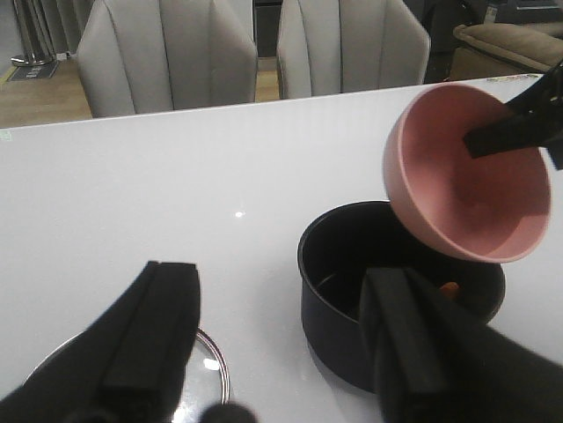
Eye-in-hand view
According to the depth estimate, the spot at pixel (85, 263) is fifty centimetres from the camera.
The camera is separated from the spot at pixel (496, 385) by seven centimetres.
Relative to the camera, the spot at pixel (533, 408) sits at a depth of six centimetres.
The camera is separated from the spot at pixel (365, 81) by one hundred thirty-eight centimetres.
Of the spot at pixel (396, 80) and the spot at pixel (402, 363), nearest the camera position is the spot at pixel (402, 363).
